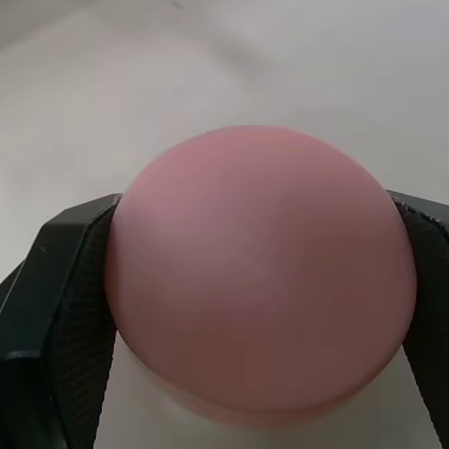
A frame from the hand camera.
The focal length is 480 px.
For the round pink makeup sponge, is its width over 10 cm? -> no
From the camera, how far is the round pink makeup sponge? -> 7.1 cm from the camera.
